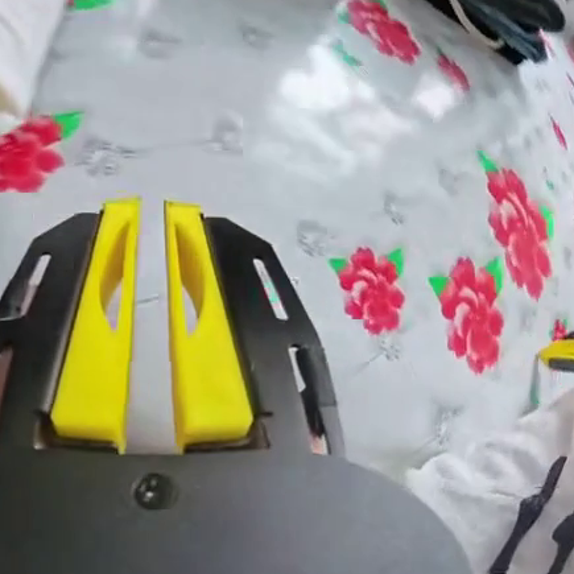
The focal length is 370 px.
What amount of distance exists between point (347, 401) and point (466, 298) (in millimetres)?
190

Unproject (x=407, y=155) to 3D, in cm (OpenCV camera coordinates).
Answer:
(13.9, -13.6, 39.6)

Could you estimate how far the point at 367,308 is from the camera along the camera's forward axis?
0.33 m

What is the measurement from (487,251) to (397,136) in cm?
17.5

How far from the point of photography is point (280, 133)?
1.037ft

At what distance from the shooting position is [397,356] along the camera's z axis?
0.33 m

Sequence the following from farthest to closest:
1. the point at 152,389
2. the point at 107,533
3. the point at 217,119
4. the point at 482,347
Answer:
the point at 482,347 > the point at 217,119 > the point at 152,389 > the point at 107,533

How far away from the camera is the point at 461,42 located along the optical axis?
1.907 ft

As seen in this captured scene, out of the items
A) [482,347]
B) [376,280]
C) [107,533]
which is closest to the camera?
[107,533]

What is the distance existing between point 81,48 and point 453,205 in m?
0.42

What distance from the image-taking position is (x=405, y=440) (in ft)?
1.07

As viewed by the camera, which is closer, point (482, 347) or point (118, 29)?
point (118, 29)

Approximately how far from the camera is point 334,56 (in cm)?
38.1

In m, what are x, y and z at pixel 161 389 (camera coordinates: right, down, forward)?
(-0.076, 0.068, 0.228)

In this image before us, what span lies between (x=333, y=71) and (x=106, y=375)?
0.40 m

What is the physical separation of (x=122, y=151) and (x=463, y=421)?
1.328ft

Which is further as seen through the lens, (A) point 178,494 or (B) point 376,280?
(B) point 376,280

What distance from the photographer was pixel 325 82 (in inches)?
14.22

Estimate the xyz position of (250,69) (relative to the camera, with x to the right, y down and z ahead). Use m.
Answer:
(-0.025, -0.205, 0.315)

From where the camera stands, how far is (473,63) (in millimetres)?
577

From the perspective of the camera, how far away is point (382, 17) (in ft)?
1.51

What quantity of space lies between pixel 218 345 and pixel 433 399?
1.062ft

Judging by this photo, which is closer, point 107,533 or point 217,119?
point 107,533
